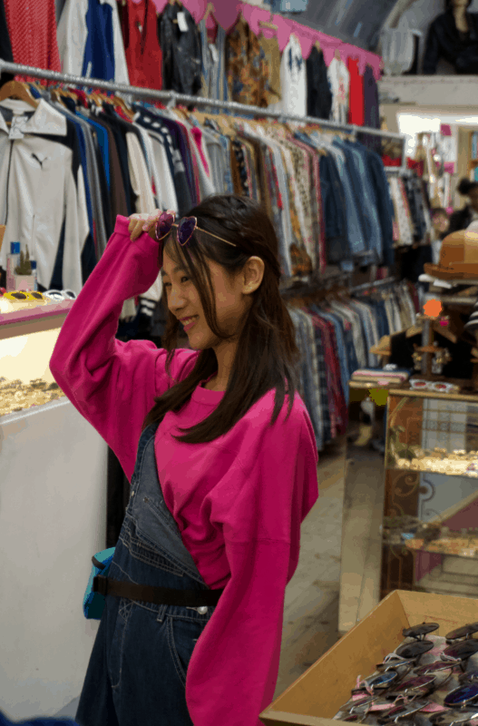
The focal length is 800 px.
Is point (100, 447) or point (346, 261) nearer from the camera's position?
point (100, 447)

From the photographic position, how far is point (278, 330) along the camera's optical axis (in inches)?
54.3

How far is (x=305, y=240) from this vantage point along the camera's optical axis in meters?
5.19

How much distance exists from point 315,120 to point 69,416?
4289 millimetres

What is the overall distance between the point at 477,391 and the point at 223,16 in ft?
10.8

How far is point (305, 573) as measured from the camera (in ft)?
12.7

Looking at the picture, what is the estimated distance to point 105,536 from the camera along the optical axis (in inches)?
99.4

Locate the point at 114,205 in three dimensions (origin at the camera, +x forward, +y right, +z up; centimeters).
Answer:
(362, -56, 71)

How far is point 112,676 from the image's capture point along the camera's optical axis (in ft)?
4.57

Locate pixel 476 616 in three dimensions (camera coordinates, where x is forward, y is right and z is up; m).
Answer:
(1.41, 0.42, -0.45)

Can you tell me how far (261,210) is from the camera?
1.41 meters

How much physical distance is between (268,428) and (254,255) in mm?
299

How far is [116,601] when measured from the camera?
141 centimetres

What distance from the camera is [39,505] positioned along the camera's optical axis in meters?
2.25

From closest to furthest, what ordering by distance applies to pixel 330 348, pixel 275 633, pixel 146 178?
pixel 275 633
pixel 146 178
pixel 330 348

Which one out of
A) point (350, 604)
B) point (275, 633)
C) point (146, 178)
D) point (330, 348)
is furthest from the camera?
point (330, 348)

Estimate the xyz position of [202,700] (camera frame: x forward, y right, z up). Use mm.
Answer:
(1257, -57, -530)

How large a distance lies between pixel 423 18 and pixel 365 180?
3437mm

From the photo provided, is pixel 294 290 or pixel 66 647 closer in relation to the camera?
pixel 66 647

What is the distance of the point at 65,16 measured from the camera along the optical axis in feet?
12.4

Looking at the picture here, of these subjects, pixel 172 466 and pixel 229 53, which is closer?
pixel 172 466

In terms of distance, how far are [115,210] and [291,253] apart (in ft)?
5.58

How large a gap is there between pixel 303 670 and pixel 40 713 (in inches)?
42.8
